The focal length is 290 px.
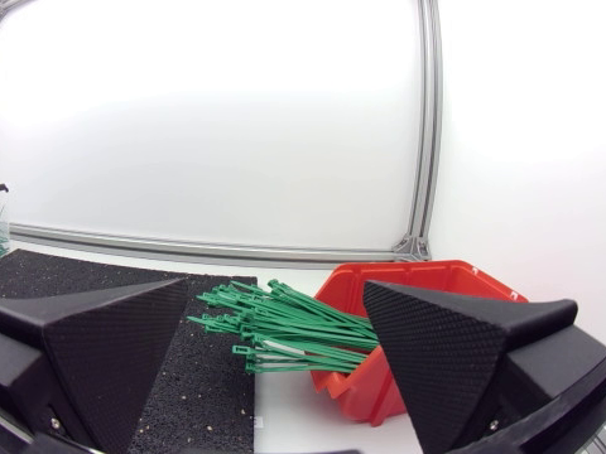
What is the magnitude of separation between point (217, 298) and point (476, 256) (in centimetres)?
45.2

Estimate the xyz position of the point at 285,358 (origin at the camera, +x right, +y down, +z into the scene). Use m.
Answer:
(-0.013, 0.119, 0.238)

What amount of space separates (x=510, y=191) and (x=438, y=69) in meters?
0.34

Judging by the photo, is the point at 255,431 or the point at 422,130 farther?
the point at 422,130

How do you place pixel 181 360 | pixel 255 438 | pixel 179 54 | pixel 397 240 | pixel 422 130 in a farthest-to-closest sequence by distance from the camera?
pixel 397 240 > pixel 422 130 > pixel 179 54 > pixel 181 360 > pixel 255 438

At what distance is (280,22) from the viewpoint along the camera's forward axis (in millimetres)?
518

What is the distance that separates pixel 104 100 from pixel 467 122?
2.615ft

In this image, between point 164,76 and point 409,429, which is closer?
point 409,429

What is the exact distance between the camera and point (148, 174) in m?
0.57

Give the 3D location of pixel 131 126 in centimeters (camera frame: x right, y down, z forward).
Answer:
(-38.1, -22.4, 53.2)

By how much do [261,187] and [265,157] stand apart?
66 mm

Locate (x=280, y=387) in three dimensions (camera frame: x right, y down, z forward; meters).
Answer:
(-0.021, 0.178, 0.281)

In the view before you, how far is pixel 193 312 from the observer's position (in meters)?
0.38

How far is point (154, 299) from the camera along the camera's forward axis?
0.245ft

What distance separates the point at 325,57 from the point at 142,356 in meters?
0.65

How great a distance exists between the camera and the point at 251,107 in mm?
565

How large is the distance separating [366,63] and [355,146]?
200mm

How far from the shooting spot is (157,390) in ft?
0.75

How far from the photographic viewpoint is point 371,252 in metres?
0.65

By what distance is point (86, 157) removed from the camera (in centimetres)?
52.9

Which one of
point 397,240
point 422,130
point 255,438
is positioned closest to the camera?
point 255,438

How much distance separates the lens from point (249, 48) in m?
0.53
